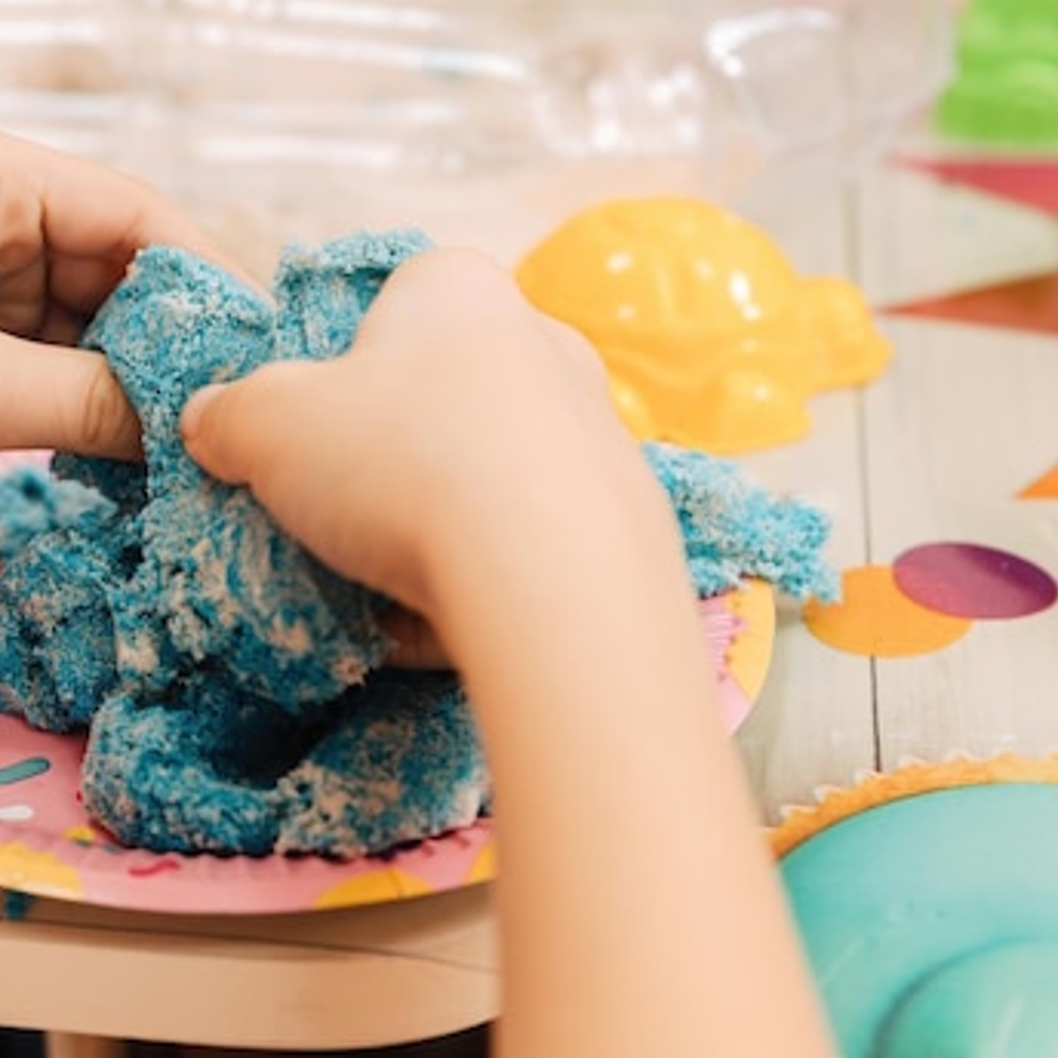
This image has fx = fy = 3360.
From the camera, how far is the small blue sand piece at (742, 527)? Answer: 59.7 cm
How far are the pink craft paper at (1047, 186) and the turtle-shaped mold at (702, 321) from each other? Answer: 16.0 cm
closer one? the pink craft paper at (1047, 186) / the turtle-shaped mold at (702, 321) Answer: the turtle-shaped mold
